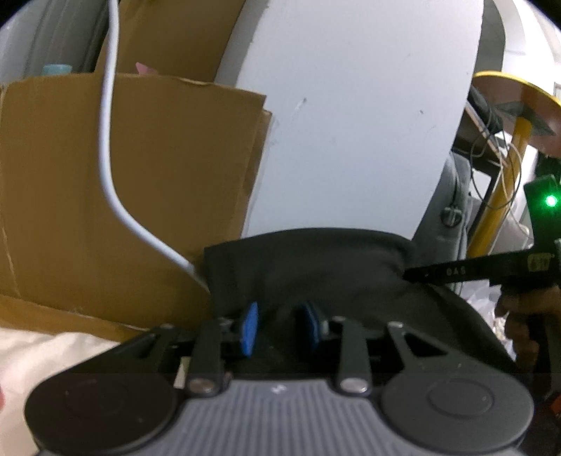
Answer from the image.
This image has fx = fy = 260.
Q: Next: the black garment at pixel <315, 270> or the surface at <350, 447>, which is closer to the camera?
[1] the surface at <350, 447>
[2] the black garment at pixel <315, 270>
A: 1
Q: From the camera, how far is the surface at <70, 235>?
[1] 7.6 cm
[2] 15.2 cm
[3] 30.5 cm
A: 2
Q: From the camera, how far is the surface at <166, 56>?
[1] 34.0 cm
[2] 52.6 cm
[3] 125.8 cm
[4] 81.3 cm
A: 1
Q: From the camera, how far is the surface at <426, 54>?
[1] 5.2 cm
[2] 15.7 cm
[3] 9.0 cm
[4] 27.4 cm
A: 2
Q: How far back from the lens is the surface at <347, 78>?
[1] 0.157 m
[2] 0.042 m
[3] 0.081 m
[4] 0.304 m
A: 1
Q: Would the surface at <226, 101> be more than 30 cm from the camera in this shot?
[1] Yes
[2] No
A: 2
